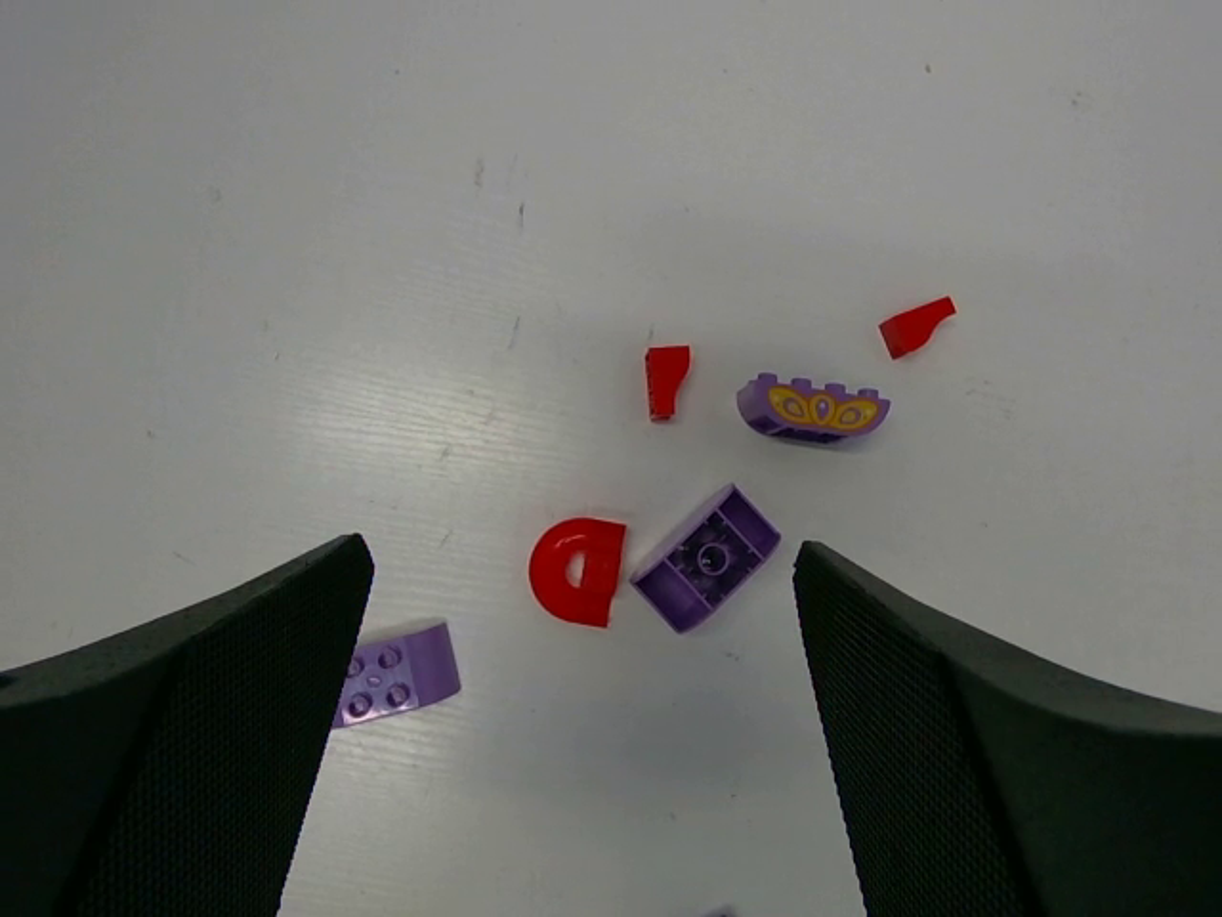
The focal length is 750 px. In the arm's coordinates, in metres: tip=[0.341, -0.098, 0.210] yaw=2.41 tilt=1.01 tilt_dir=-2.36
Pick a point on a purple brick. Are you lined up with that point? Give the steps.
Purple brick: at (707, 558)
Spot straight below the gripper: (559, 557)
Gap right in the picture ≈ 0.062 m
Gap up in the picture ≈ -0.001 m
Picture right, in the arm's axes = (cos(yaw), sin(yaw)) = (cos(2.41), sin(2.41)) = (-0.744, 0.668)
Picture up, in the arm's axes = (-sin(yaw), cos(yaw)) = (-0.668, -0.744)
Move = gap right × picture right + gap up × picture up = 0.062 × (-0.744, 0.668) + (-0.001) × (-0.668, -0.744) = (-0.045, 0.042) m
Goal = tip + move = (0.341, -0.098) + (-0.045, 0.042) = (0.296, -0.056) m
Distance to move = √((-0.045)² + 0.042²) = 0.062 m
Lined up (within 0.02 m)? 0.062 ≥ 0.02, so no
